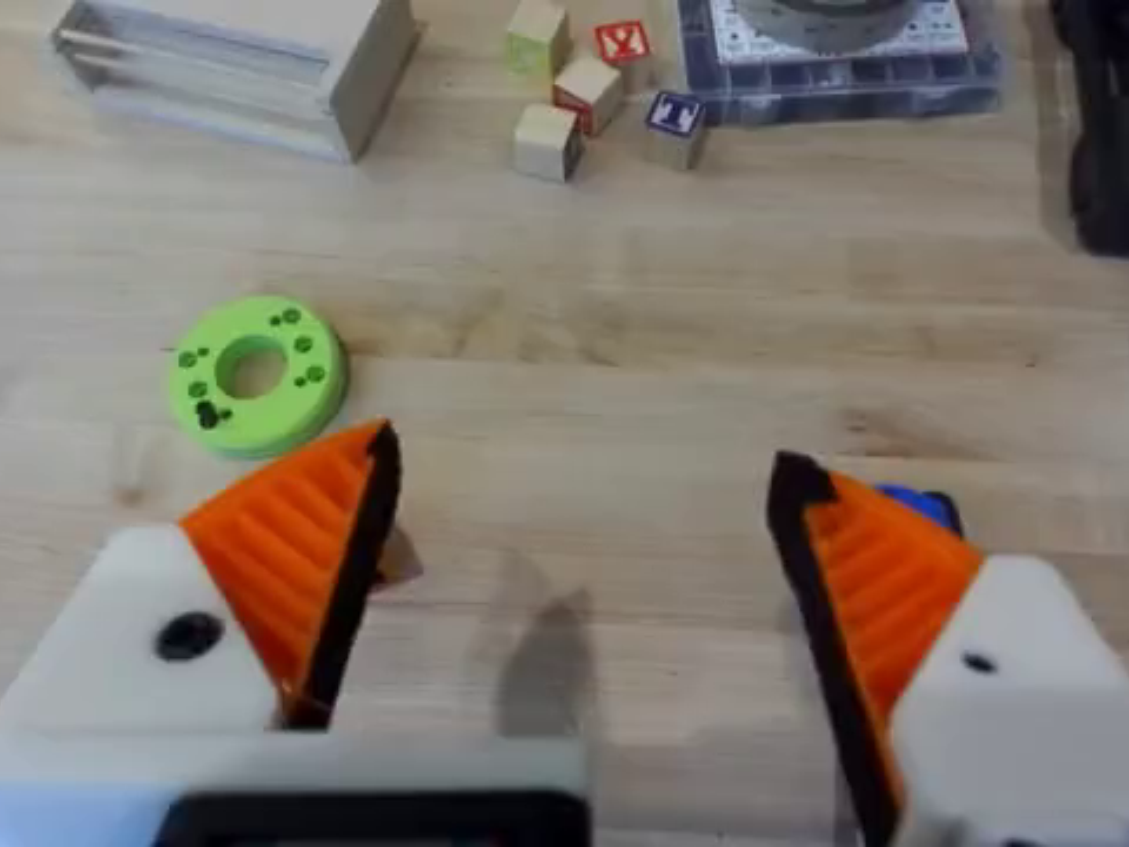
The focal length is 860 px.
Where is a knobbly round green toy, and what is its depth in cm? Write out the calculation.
Location: (248, 427)
Edges: (170, 377), (346, 377)
Size in the image = 346 − 170 = 176 px
Actual size ≈ 9.0 cm
Depth = focal length × actual size ÷ size in the image = 860 × 9.0 ÷ 176 = 44.0 cm
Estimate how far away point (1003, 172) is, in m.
0.51
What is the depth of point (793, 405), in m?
0.45
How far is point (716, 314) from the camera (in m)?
0.48
